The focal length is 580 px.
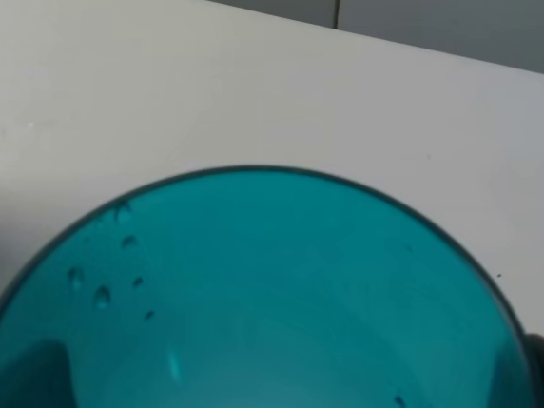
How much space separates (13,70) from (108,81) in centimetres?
4.7

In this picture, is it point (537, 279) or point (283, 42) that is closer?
point (537, 279)

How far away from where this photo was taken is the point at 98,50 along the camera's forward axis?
0.978 feet

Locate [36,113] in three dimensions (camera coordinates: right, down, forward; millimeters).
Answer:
(-109, -42, 270)

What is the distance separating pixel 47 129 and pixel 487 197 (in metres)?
0.197

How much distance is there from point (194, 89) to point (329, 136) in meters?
0.071

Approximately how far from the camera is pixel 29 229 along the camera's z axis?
233 millimetres

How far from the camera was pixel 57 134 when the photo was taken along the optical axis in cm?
26.4

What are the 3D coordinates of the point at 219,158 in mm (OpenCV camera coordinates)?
(-23, -20, 255)

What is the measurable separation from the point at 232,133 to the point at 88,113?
6.8 cm

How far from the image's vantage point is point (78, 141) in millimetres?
261

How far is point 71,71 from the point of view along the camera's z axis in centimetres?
28.8

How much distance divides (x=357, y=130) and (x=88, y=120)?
12.4cm

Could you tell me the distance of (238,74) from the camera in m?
0.291

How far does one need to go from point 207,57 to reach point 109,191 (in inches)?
3.78

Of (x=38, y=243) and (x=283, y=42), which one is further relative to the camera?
(x=283, y=42)

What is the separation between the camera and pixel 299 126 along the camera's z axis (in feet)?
0.879

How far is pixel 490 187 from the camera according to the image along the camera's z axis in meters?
0.251

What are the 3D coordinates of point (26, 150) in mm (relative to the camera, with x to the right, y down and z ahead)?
(-109, -24, 259)

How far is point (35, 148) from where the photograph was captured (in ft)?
0.850
